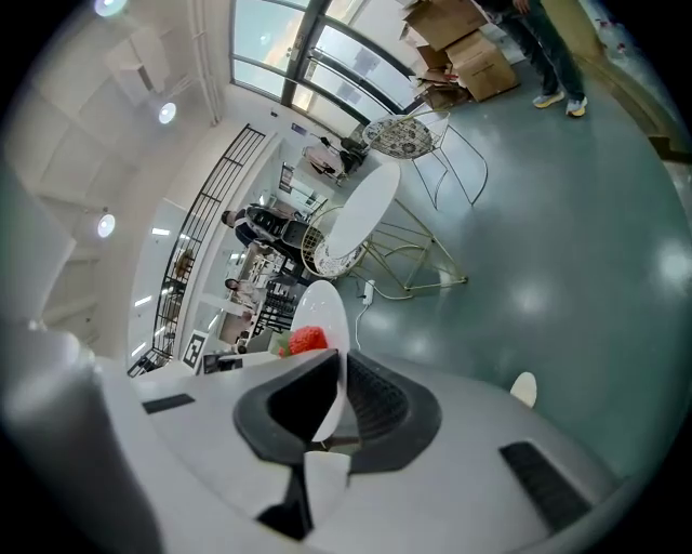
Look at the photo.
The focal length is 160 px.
* **the table at <362, 208> depth (from camera):** 0.67 metres
* **the spot at <205, 206> camera distance:** 3.57 metres
* **the spot at <245, 269> distance to camera:** 4.47 metres
* **range delta the spot at <237, 194> minus the spot at <429, 235>:** 2.66 metres
* **the spot at <390, 173> camera distance:** 0.57 metres
* **the spot at <446, 200> camera depth:** 1.12 metres
